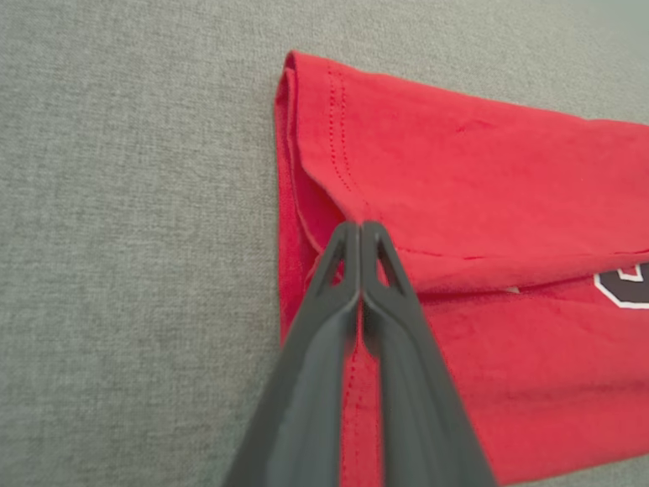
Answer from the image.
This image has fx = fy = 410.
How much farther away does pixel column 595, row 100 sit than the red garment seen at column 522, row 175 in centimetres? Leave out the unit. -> 6.4
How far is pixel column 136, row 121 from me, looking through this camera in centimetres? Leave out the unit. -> 13.0
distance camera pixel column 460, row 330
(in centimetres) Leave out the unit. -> 13.9
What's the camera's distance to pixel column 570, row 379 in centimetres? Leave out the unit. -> 14.6
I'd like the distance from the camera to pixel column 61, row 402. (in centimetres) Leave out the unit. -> 10.3
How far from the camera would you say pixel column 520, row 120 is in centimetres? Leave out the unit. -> 18.2
